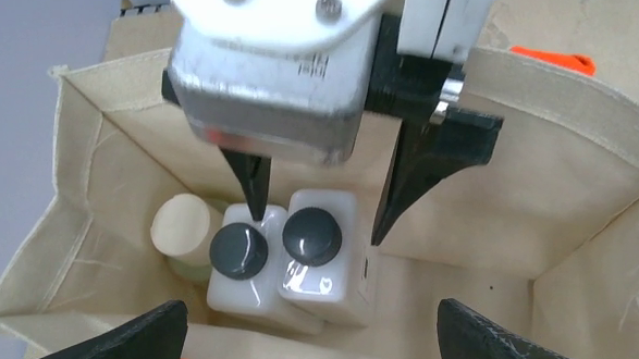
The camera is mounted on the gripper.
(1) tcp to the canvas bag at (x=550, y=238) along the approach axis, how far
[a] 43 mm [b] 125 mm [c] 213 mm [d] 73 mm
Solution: b
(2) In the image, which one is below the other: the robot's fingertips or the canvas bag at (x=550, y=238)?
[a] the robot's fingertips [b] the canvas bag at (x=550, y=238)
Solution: a
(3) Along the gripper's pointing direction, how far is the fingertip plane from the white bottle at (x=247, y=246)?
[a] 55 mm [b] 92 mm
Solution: b
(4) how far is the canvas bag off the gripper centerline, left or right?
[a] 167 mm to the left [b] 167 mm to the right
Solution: b
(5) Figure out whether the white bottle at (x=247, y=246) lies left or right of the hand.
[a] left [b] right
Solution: a
